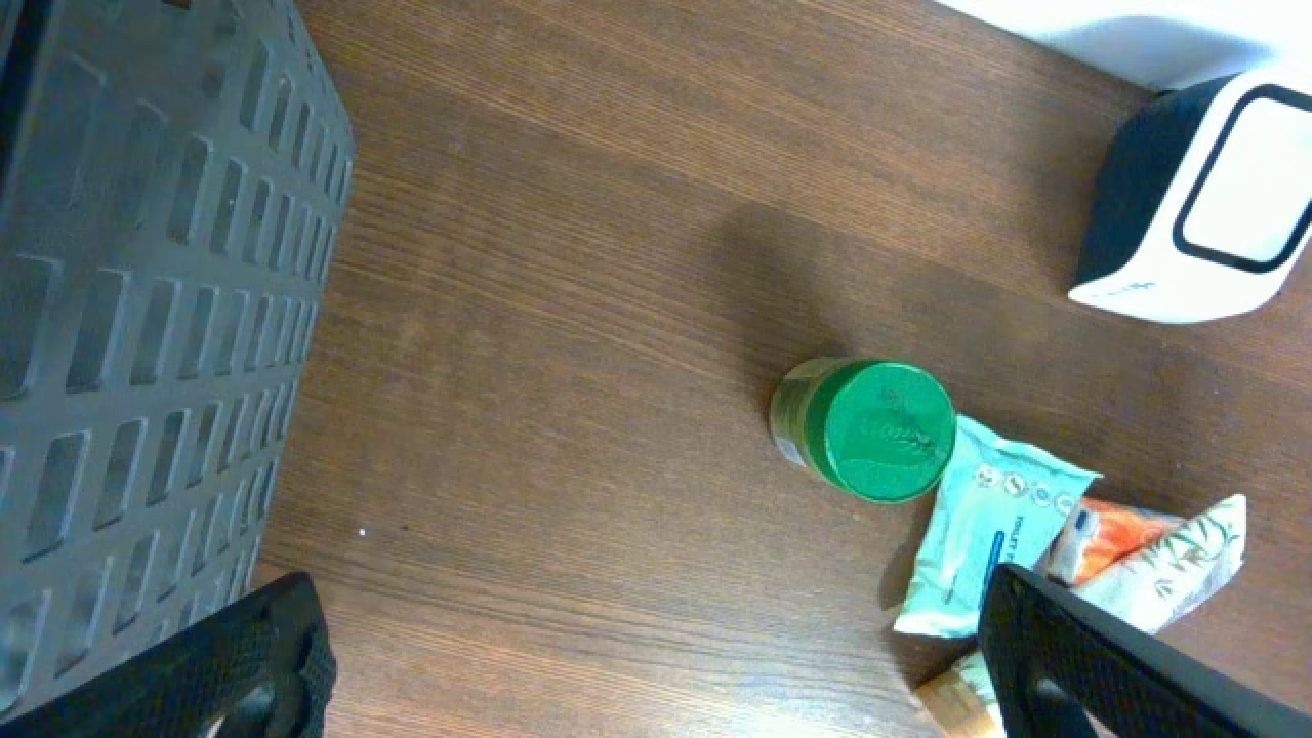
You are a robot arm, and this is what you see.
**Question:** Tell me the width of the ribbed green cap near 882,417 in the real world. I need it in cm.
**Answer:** 6.8 centimetres

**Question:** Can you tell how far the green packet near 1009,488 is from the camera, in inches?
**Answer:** 14.8 inches

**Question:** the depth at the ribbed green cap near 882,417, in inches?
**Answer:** 12.0 inches

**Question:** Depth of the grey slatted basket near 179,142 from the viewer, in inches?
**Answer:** 6.3 inches

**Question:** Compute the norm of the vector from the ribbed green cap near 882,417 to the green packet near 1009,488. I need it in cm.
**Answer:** 12.9 centimetres

